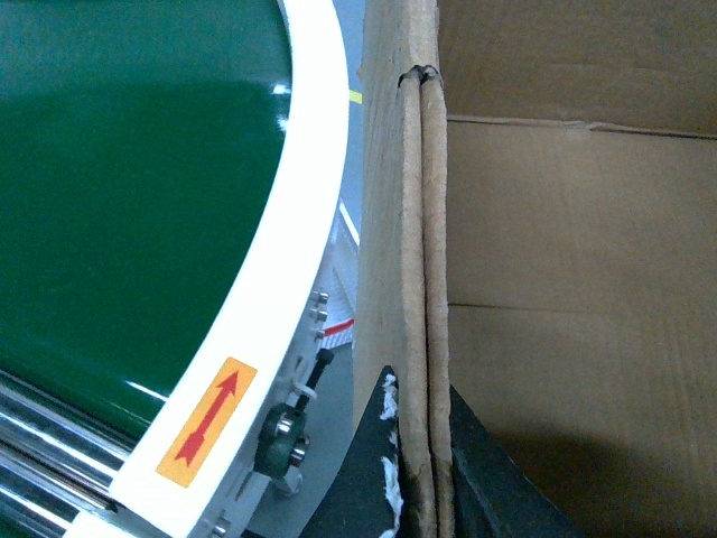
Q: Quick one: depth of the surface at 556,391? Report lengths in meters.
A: ~0.263 m.
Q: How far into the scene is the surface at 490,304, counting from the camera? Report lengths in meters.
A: ~0.284 m.
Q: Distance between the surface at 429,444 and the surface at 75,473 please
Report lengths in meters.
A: ~0.372 m.
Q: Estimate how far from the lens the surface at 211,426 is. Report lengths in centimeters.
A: ~32.1 cm.
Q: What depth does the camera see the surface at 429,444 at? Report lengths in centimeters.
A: ~7.4 cm.
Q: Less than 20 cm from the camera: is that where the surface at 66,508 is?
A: No.
